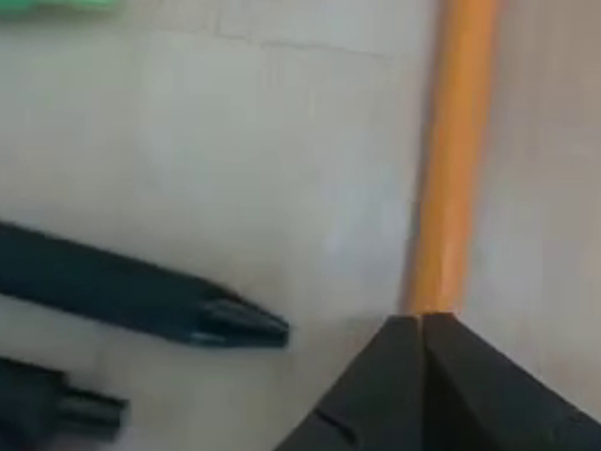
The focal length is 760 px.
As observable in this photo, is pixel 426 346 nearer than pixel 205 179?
Yes

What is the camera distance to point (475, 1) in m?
0.121

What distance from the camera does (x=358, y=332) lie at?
0.381ft

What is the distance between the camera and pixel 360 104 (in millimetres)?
120

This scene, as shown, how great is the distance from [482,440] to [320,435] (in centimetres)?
1.6

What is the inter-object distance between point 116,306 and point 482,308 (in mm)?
55

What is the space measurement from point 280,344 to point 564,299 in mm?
46

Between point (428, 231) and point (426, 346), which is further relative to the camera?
point (428, 231)

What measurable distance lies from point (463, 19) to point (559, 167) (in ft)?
0.094

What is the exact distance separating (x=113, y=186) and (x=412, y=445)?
6.5 centimetres

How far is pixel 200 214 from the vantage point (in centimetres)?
11.6

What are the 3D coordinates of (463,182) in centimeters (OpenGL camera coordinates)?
(2.5, 0.7, -11.7)

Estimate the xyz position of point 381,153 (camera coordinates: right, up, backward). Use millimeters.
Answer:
(13, 11, -119)

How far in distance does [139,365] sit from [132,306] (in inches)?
0.43

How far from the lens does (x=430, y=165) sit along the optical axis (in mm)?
119

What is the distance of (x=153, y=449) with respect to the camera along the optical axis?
0.112m

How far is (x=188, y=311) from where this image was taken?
0.107 meters

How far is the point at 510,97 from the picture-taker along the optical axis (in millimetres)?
122

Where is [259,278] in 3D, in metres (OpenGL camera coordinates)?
(-0.006, -0.008, -0.116)

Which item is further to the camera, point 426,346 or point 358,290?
point 358,290

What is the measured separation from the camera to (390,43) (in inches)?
4.77
